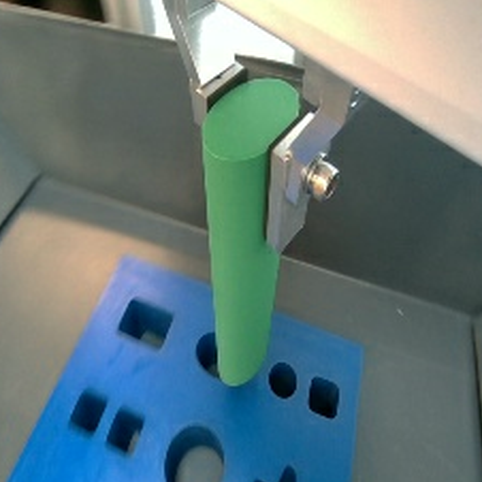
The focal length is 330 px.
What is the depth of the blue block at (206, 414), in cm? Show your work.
True size ≈ 23.7 cm
Endpoints: (50, 400), (354, 428)
Size in pixels = √((354 - 50)² + (428 - 400)²) = 305 px
Distance from the camera = focal length · true size / size in pixels = 330 · 23.7 / 305 = 25.6 cm
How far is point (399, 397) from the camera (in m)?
0.32
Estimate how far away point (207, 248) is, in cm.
39.3
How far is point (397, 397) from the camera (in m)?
0.32
